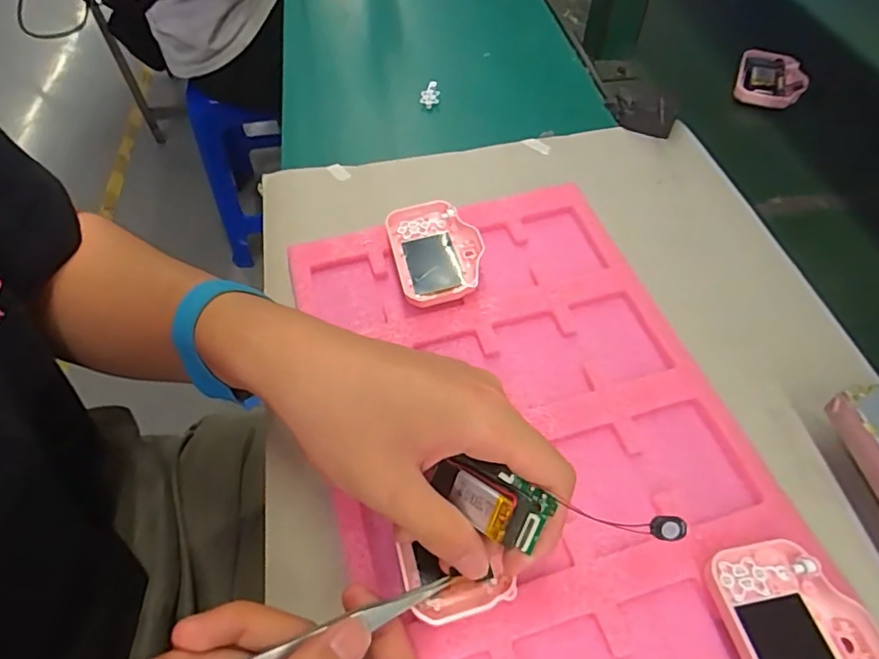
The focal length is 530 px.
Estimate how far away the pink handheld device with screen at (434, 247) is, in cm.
37.5
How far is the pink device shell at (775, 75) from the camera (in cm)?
52.9
